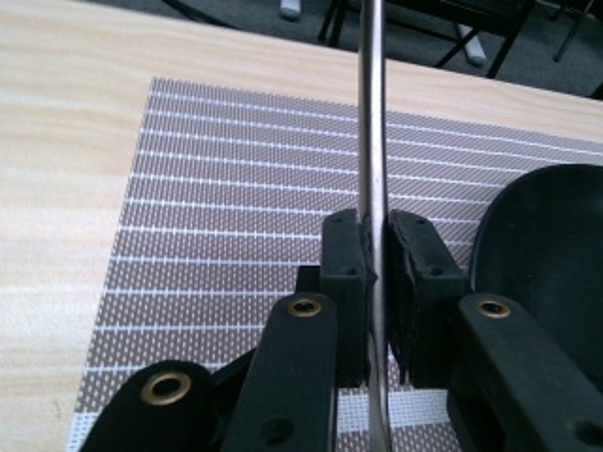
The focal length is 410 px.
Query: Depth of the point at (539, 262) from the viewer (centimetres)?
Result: 17.2 centimetres
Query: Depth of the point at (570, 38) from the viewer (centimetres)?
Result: 168.3 centimetres
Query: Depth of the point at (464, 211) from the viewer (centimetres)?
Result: 19.6 centimetres
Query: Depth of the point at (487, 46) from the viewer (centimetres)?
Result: 161.6 centimetres
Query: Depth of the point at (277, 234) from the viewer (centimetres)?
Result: 16.7 centimetres
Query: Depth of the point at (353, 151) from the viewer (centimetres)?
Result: 20.4 centimetres
